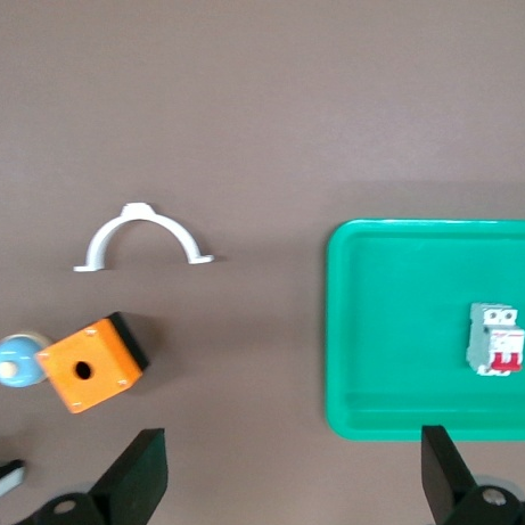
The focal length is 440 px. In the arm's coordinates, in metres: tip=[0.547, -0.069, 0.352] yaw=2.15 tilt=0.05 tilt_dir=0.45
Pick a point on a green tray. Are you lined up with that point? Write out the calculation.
Green tray: at (407, 279)
Spot straight below the gripper: (312, 276)
Gap right in the image ≈ 0.111 m
Gap up in the image ≈ -0.006 m
Image right, in the arm's axes = (cos(yaw), sin(yaw)) = (cos(2.15), sin(2.15)) = (-0.547, 0.837)
Image up, in the arm's axes = (-sin(yaw), cos(yaw)) = (-0.837, -0.547)
Move = gap right * image right + gap up * image up = 0.111 * (-0.547, 0.837) + (-0.006) * (-0.837, -0.547) = (-0.056, 0.096) m
Target = tip + move = (0.547, -0.069) + (-0.056, 0.096) = (0.491, 0.027) m
Length of the move = sqrt((-0.056)^2 + 0.096^2) = 0.111 m
Lined up (within 0.02 m)? 0.111 >= 0.02, so no
